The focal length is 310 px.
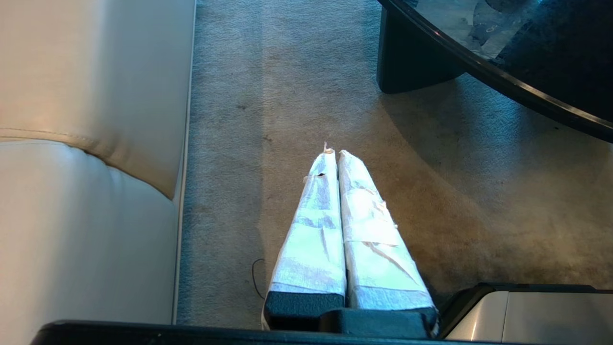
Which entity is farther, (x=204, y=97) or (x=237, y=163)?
(x=204, y=97)

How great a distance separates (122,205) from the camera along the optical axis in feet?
1.170

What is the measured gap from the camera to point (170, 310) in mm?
460

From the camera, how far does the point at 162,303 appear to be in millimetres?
436

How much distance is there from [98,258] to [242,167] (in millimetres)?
433

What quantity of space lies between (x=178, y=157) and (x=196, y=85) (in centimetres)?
35.9

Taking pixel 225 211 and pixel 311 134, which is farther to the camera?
pixel 311 134

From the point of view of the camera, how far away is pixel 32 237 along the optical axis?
26.0 cm

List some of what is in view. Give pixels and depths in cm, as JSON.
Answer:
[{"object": "sofa", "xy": [91, 96], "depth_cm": 31.8}]

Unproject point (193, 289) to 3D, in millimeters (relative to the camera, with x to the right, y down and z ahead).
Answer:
(-235, 233, 643)

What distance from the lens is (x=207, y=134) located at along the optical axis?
0.753m

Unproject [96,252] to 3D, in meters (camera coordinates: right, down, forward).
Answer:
(-0.208, 0.074, 0.306)

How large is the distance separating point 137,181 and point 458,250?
61.8 cm

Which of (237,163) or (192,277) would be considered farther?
(237,163)

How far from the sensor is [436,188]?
69.7 cm

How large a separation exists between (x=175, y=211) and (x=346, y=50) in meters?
0.597

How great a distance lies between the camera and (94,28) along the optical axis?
1.094 feet

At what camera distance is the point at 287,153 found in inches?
28.86
